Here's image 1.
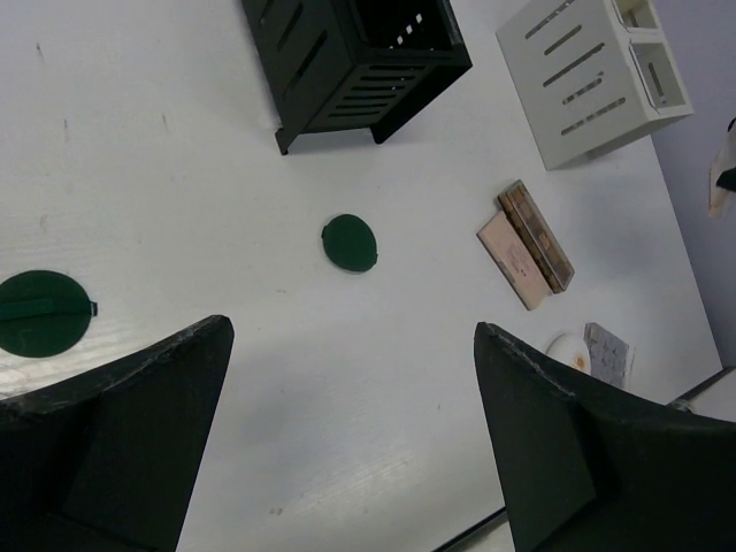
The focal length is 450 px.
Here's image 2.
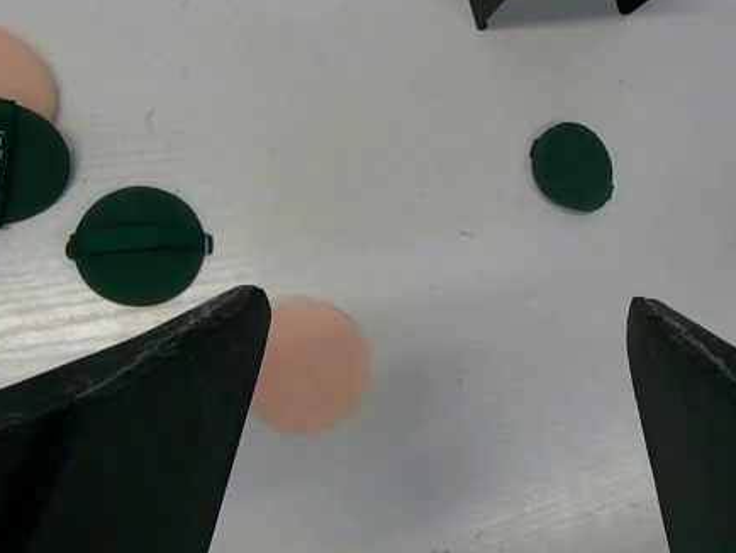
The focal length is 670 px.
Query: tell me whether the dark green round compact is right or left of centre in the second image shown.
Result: Right
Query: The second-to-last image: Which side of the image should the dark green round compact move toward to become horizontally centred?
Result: Right
